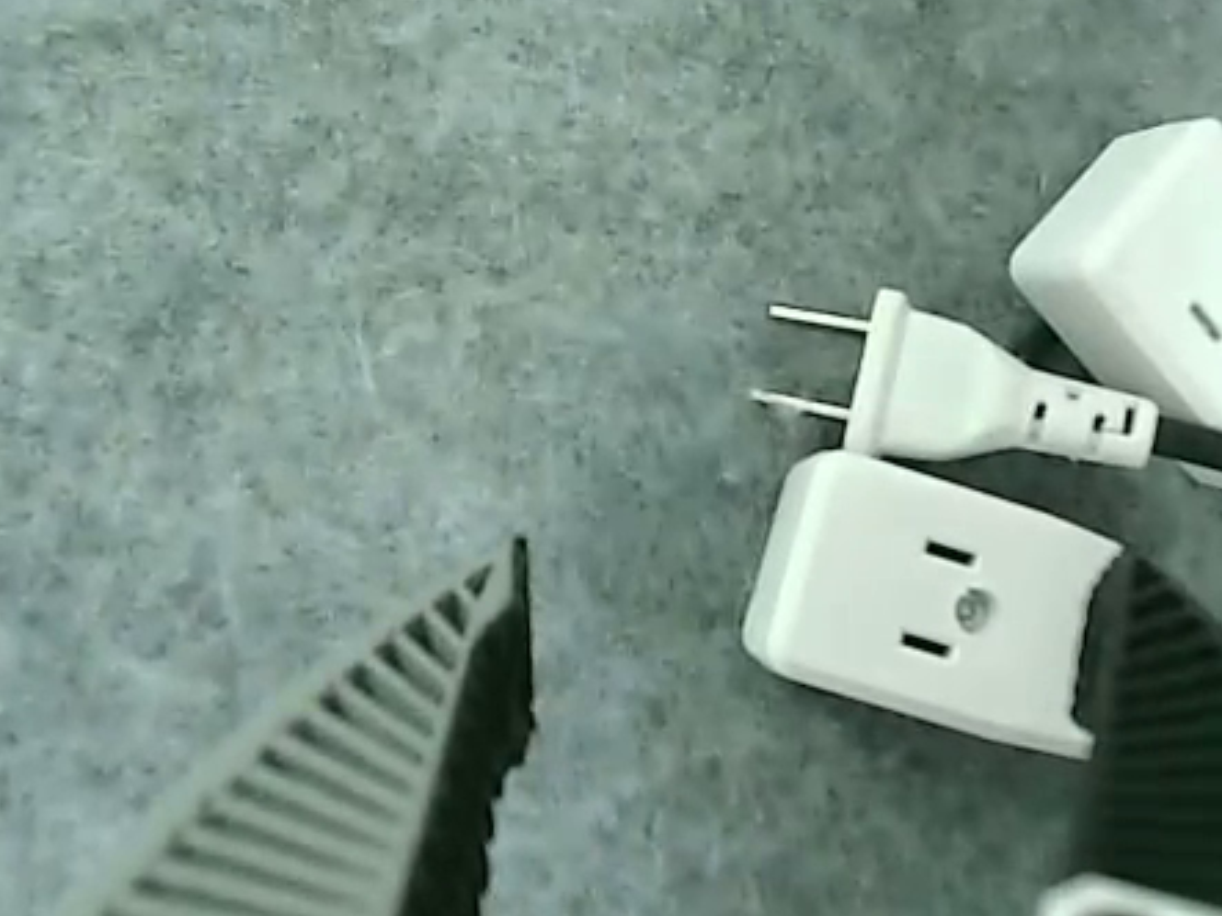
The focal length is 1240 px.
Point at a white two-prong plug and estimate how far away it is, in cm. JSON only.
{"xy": [939, 393], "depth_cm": 16.6}
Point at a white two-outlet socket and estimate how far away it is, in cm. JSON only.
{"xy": [1173, 263], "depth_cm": 16.3}
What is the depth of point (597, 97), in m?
0.187
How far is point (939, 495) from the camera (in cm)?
16.1
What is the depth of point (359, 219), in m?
0.179
